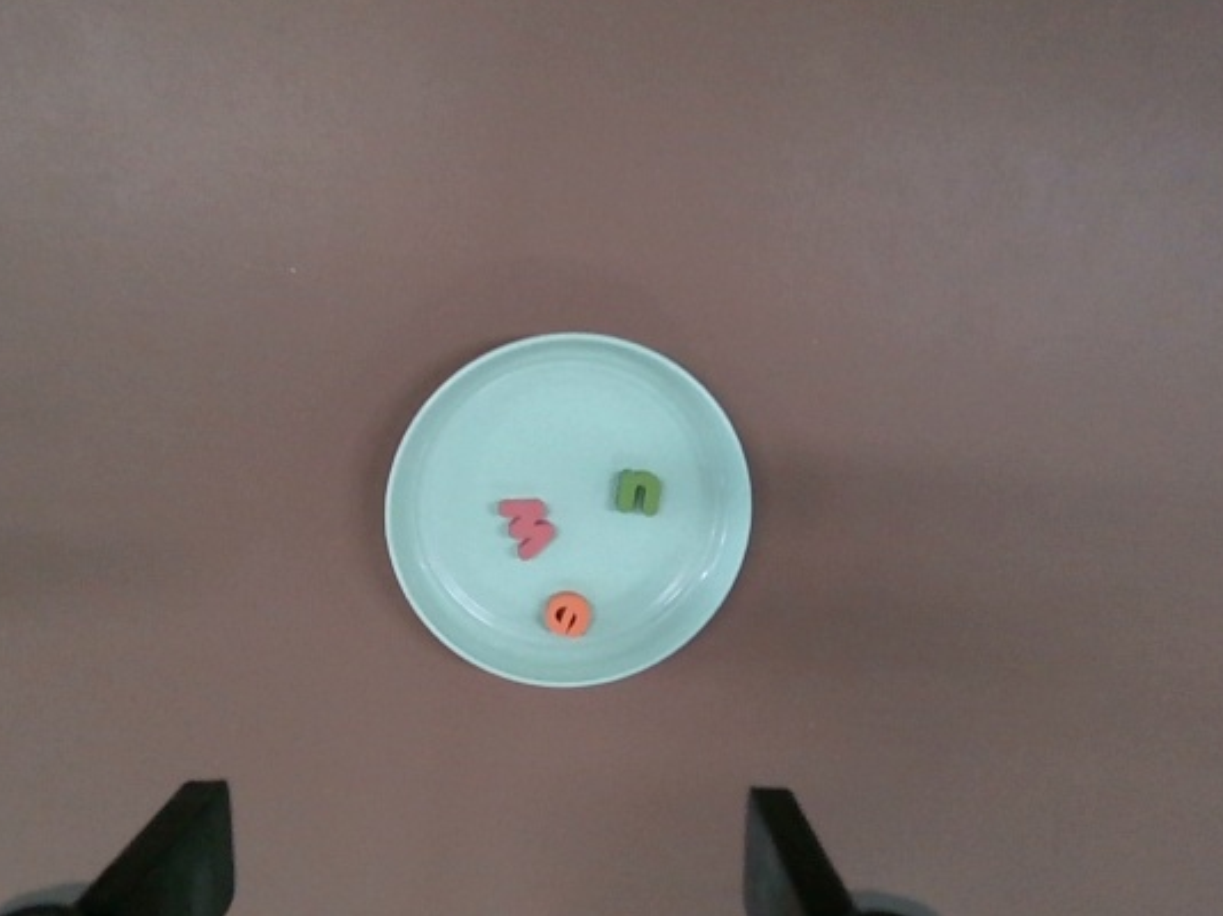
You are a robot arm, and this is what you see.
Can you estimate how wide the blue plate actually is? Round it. Around 20 cm.
